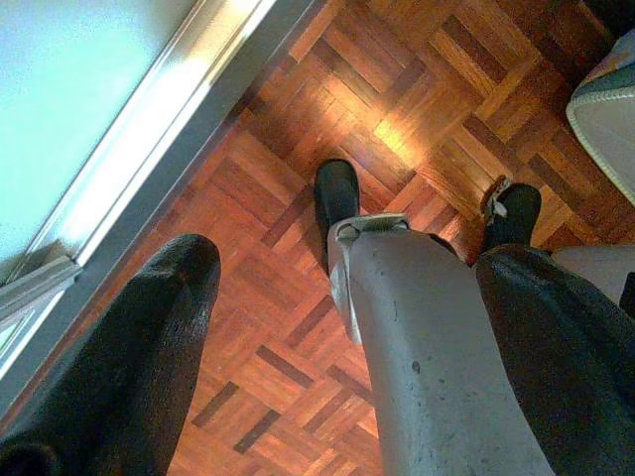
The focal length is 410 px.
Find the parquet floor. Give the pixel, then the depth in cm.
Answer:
[396,89], 61.0 cm

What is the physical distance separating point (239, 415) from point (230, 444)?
0.227 ft

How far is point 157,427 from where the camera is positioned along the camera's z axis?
0.217 feet

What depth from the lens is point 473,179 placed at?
0.649 meters

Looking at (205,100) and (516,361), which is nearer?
(516,361)

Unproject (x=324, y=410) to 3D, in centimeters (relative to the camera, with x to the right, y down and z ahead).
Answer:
(0.8, 31.4, 73.2)

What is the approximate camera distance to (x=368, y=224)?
0.464m

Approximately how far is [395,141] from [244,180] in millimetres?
242

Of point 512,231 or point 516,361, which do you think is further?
point 512,231

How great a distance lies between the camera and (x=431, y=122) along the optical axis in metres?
0.625

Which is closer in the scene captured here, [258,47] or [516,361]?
[516,361]

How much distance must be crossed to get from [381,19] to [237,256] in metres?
0.417

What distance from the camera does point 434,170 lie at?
25.33 inches

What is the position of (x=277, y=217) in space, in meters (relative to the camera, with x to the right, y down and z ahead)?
(-0.069, -0.031, 0.641)

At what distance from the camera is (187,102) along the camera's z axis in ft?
1.637

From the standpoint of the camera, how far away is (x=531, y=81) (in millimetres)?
612

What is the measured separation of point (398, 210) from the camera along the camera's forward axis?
65.5 cm

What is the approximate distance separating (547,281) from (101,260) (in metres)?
0.577
